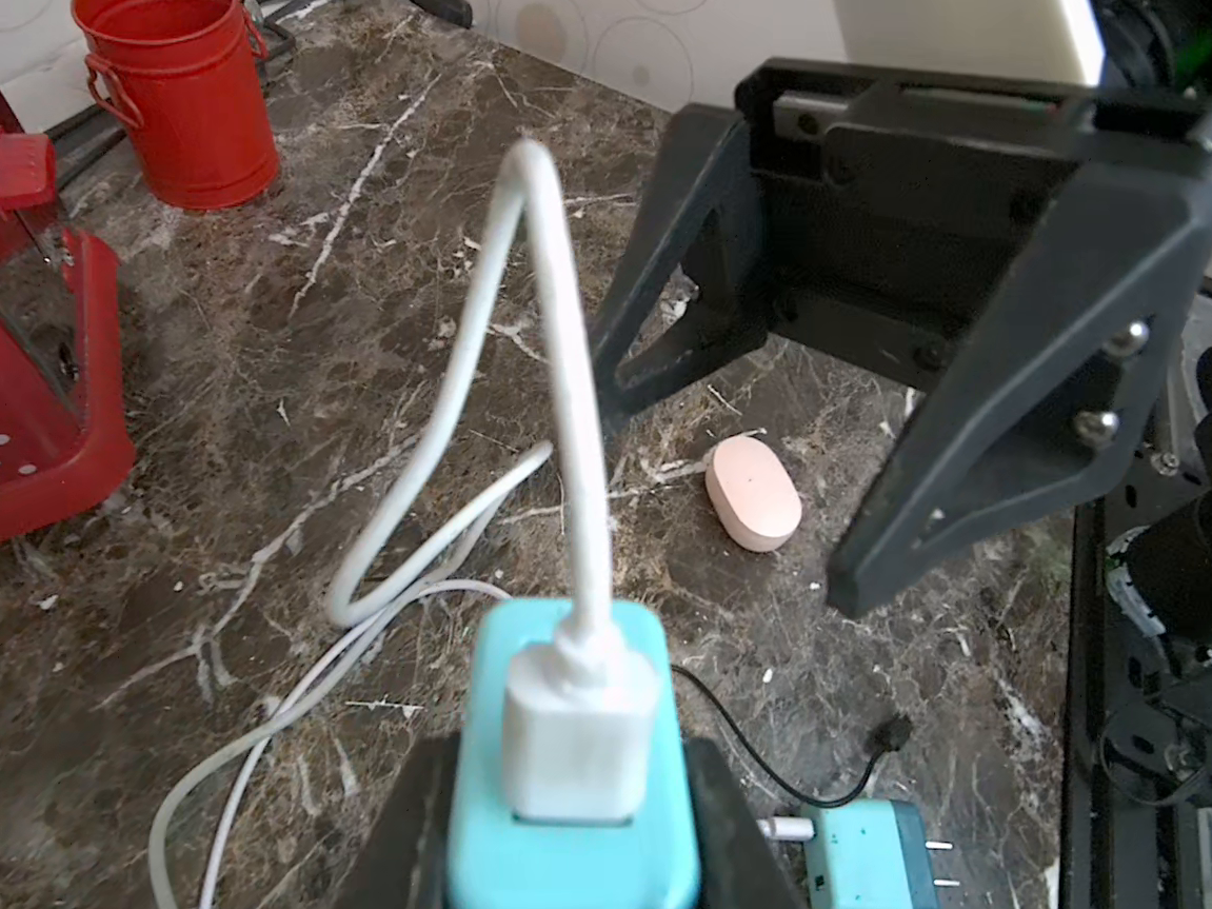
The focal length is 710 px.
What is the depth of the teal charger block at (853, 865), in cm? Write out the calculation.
Physical span ≈ 5.0 cm
Opposite edges: (807, 870), (929, 858)
Span in pixels = √((929 - 807)² + (870 - 858)²) = 123 px
Depth = focal length · physical span / span in pixels = 710 · 5.0 / 123 = 28.9 cm
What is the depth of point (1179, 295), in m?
0.118
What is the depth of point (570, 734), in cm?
6.8
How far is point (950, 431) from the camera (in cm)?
11.5
